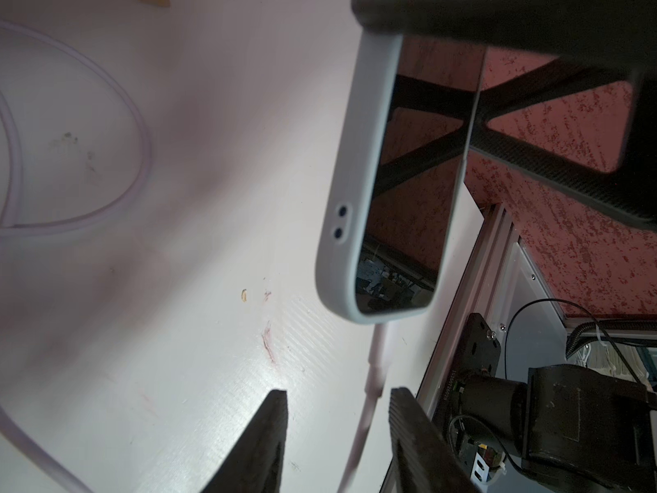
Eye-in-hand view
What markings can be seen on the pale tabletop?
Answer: The tabletop has a few small reddish and dark smudges and scuffs.
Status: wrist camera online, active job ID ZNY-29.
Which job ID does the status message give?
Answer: The status message gives the job ID ZNY-29.
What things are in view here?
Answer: In view are a phone in a pale case, a pale cable, a white tabletop, black gripper fingers, black robot-like parts, thin black wires and a patterned reddish surface.
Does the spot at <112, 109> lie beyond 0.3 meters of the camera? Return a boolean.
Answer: False
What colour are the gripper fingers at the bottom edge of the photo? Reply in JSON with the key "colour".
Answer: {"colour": "black"}
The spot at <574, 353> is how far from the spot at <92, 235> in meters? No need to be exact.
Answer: 0.72 meters
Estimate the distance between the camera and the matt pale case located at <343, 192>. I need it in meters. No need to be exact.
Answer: 0.06 meters
